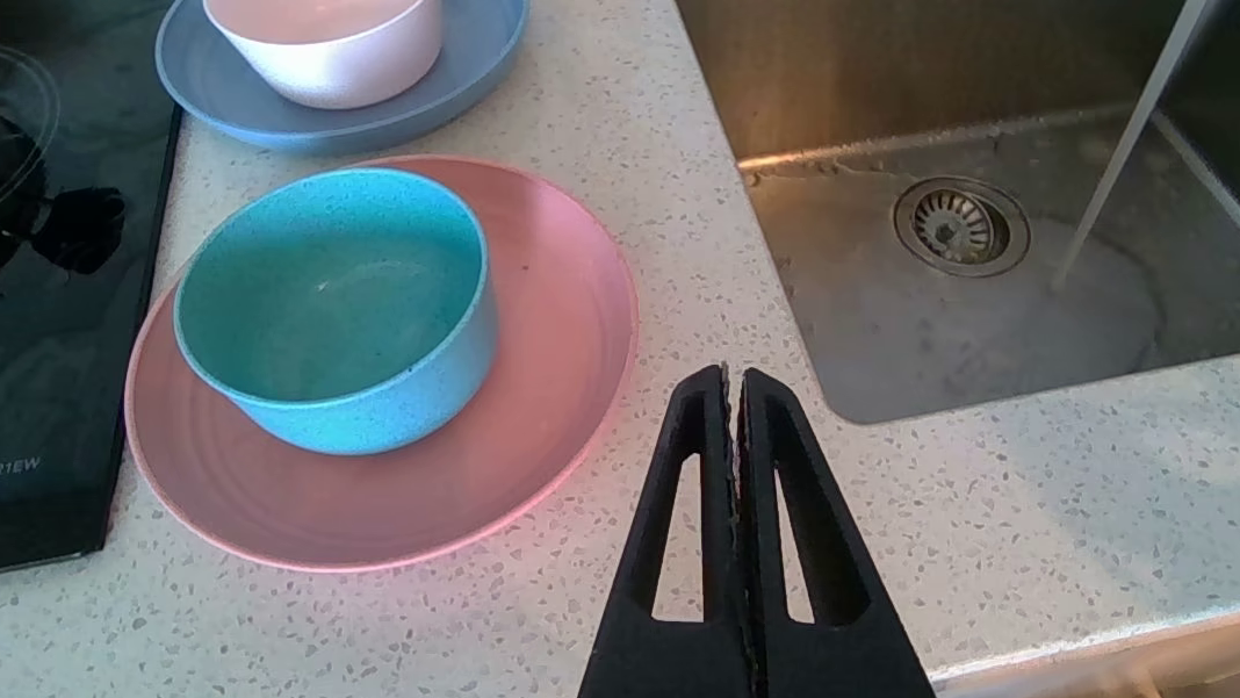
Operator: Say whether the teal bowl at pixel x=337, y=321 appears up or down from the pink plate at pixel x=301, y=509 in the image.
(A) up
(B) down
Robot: A
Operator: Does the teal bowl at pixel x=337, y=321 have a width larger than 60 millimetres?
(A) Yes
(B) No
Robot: A
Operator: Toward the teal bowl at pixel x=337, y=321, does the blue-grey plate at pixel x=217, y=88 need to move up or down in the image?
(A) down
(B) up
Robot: A
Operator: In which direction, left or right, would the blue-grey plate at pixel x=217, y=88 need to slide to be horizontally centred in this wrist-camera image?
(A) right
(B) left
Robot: A
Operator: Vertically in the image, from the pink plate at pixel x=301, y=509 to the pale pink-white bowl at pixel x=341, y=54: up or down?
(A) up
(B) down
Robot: A
